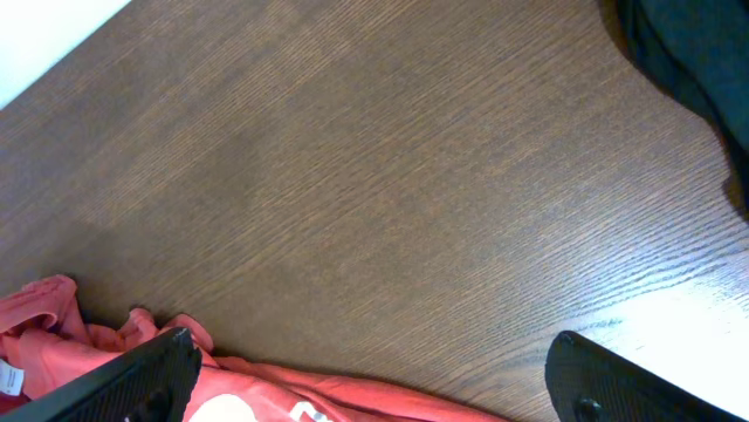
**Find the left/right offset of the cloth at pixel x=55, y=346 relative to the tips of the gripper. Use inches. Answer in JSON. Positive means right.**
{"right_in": -9.5}

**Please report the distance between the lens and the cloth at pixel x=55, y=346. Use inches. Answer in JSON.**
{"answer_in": 11.3}

